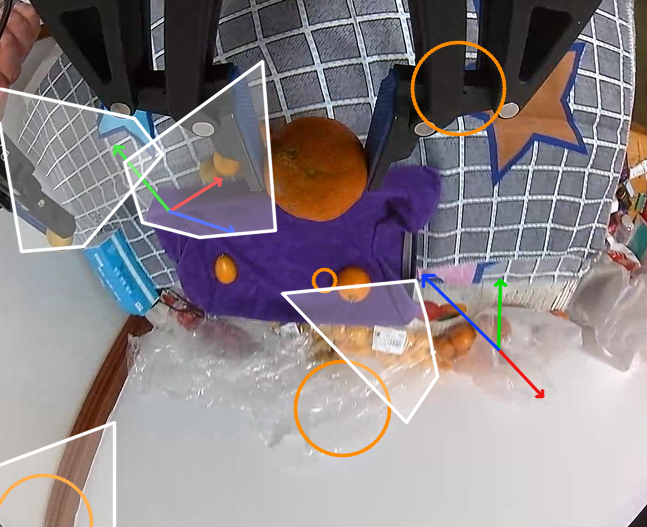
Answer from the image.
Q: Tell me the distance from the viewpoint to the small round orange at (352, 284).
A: 345 millimetres.
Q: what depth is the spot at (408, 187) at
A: 249 millimetres.
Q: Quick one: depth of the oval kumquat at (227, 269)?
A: 381 millimetres.
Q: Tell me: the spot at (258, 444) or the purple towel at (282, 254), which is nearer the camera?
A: The purple towel at (282, 254).
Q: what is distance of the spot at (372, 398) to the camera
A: 396 millimetres.
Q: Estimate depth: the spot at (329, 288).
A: 402 millimetres.
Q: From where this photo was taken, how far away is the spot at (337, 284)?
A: 360 millimetres.
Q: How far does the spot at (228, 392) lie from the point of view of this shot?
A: 367 millimetres.
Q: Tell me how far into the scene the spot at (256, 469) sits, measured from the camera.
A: 395 millimetres.
